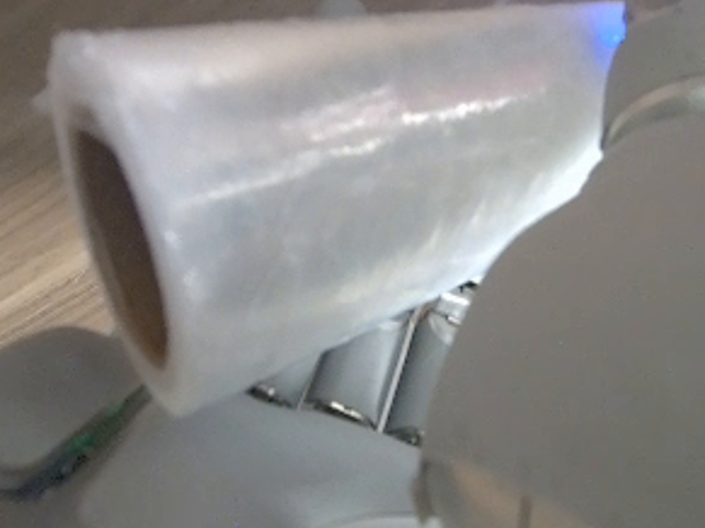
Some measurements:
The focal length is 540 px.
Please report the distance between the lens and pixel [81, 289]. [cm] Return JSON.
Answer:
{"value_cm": 24.2}
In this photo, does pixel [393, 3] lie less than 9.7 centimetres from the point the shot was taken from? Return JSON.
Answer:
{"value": false}
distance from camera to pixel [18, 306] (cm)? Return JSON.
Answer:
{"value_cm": 23.0}
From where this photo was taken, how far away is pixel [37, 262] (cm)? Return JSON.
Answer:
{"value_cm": 20.7}
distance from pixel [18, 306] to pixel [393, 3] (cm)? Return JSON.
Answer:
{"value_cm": 18.8}
